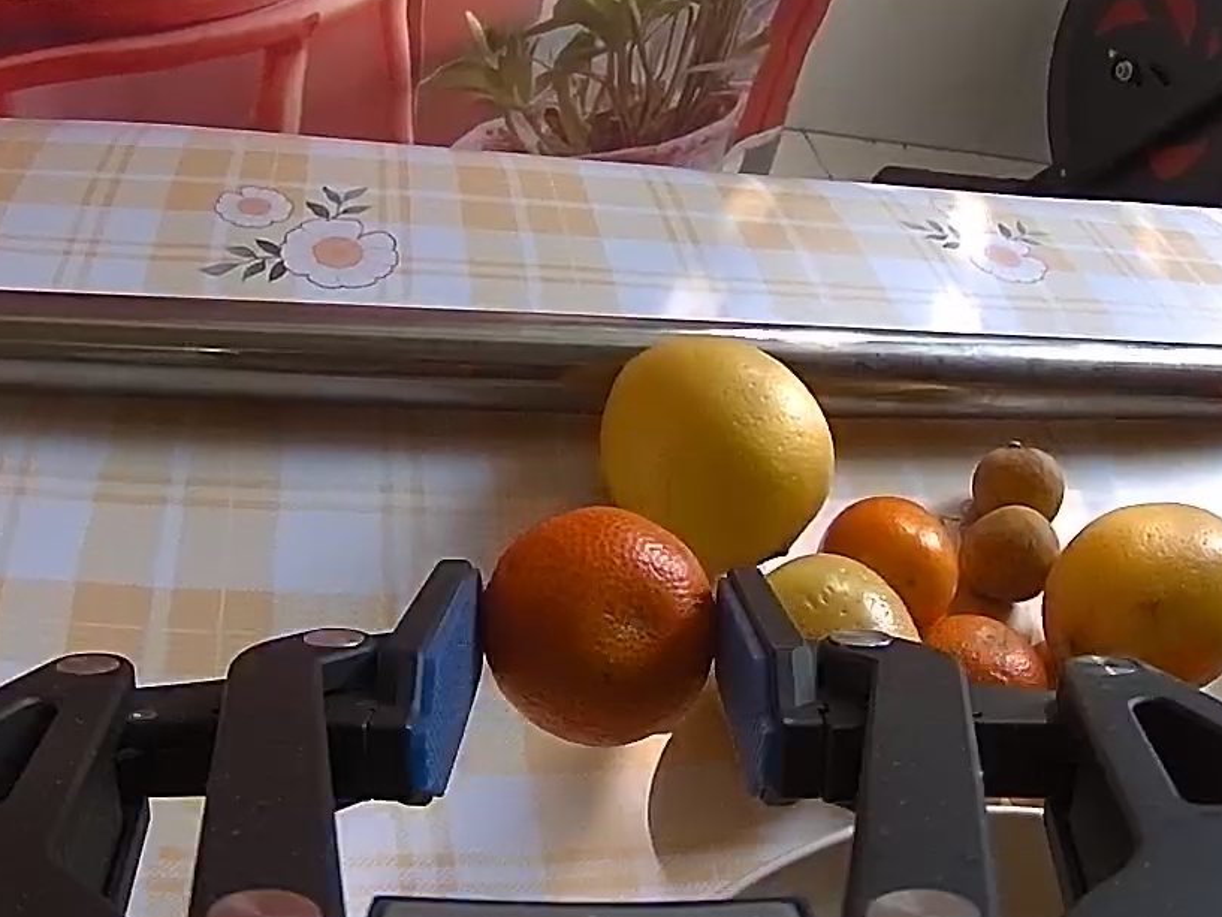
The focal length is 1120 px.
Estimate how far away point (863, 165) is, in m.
1.54
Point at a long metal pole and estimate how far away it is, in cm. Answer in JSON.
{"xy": [359, 355], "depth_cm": 29.3}
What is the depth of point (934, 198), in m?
0.49
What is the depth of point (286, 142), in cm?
42.5
